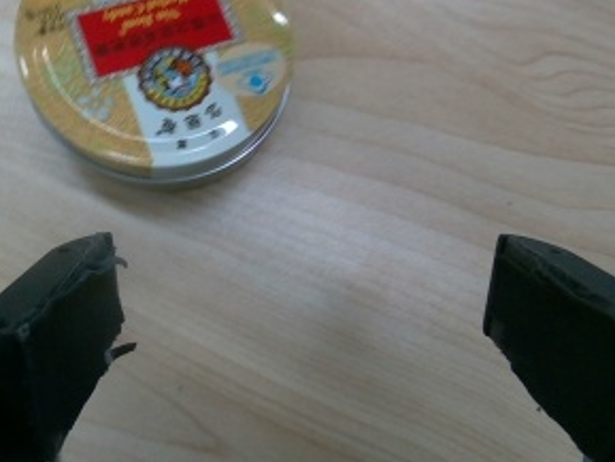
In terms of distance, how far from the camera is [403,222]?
14.7 centimetres

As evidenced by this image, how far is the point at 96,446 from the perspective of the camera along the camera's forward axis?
117 mm

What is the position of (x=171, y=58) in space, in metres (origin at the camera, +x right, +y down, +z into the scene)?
(-0.034, -0.044, 0.114)

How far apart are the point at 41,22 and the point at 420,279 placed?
126mm

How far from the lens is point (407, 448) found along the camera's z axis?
0.445 feet

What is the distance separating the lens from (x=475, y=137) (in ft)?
0.520

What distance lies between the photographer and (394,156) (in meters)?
0.151

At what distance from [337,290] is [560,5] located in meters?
0.135

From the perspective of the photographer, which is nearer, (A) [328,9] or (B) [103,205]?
(B) [103,205]

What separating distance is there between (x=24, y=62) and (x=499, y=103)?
0.145 metres

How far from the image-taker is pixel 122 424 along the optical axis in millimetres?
119

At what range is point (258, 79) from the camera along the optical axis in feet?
0.387

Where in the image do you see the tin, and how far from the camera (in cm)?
(154, 75), 11.2 cm

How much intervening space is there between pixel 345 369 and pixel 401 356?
0.057 feet

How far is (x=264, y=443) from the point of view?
127mm

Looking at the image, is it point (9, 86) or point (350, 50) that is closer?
point (9, 86)

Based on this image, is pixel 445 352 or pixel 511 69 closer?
pixel 445 352

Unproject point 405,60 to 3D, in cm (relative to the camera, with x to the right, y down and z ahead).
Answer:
(3.2, -5.7, 15.8)
